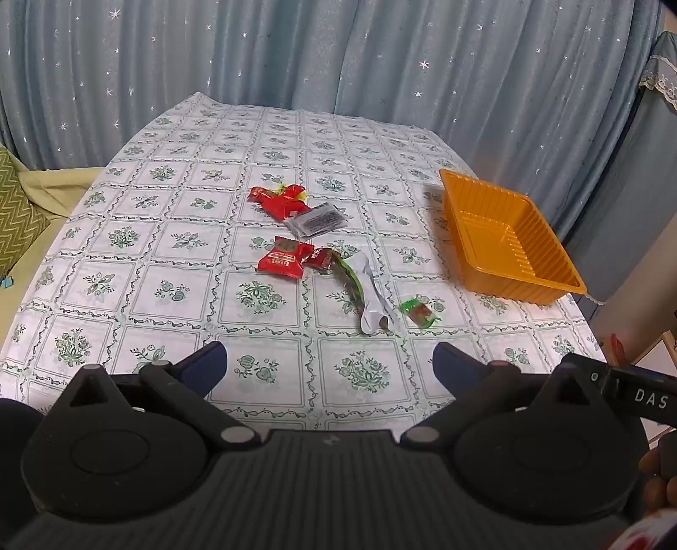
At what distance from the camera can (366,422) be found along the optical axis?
0.838ft

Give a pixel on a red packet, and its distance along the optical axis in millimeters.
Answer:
[284,259], 350 millimeters

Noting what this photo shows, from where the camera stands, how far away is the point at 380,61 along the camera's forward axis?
826 mm

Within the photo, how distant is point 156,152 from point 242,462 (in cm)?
64.1

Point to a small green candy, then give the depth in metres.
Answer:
(418, 312), 0.345 metres

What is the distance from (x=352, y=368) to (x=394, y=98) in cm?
90.2

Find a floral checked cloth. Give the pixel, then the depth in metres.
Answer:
(178, 271), 0.343 metres

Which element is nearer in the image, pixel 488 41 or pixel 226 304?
pixel 226 304

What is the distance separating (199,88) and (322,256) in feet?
2.52

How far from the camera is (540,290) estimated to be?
0.37 meters

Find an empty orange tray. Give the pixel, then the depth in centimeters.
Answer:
(507, 237), 53.2 centimeters

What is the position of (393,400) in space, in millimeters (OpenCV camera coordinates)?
(60, 125, 275)

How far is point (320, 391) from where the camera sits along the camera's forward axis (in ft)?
0.89

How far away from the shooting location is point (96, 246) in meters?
0.34

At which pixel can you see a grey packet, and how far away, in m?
[316, 220], 0.425 m

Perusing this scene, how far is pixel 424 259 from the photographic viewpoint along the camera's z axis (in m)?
0.44

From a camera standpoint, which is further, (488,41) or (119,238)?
(488,41)

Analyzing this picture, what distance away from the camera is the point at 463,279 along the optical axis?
42.0 centimetres

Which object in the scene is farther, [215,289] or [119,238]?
[119,238]

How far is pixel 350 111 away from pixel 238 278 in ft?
2.53

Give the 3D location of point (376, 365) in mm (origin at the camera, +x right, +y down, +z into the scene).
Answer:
(47, 97, 302)

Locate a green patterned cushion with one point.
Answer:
[17,211]

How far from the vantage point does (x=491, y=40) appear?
2.496 feet
